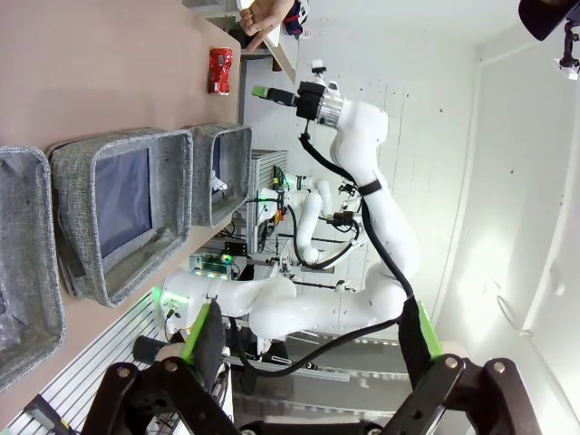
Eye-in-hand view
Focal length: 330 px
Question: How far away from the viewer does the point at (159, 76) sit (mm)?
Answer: about 551 millimetres

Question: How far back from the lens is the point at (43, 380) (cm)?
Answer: about 32.3 centimetres

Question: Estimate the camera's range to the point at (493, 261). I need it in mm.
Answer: about 2499 millimetres

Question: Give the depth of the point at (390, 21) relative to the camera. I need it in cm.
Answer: about 275.9 centimetres

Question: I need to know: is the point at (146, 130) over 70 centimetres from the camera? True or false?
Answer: false

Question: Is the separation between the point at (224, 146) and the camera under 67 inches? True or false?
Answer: true

